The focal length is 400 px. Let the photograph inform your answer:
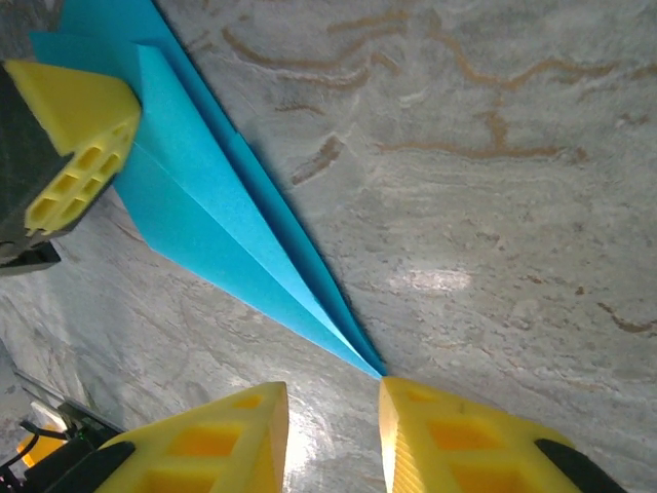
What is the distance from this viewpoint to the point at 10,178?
5.09 inches

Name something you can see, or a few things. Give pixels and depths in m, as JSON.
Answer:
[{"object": "paper plane", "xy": [205, 217], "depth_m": 0.161}]

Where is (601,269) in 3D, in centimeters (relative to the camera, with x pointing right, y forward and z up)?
(5.9, 8.7, -0.5)

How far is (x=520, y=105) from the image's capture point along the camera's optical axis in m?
0.08

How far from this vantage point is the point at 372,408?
15.0cm

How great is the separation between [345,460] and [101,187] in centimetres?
16.0

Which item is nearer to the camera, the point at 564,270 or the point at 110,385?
the point at 564,270

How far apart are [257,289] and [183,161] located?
0.188 feet

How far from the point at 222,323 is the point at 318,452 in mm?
75

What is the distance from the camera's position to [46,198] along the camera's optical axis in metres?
0.14

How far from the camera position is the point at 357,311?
5.30 inches

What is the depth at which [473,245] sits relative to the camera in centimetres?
10.2

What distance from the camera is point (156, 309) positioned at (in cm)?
22.7

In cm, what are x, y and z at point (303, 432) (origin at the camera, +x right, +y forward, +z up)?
(-1.2, 18.5, -8.6)

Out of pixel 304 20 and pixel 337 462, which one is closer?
pixel 304 20

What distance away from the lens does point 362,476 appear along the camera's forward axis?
6.70 inches

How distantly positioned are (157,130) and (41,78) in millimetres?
39

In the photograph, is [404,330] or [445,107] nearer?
[445,107]
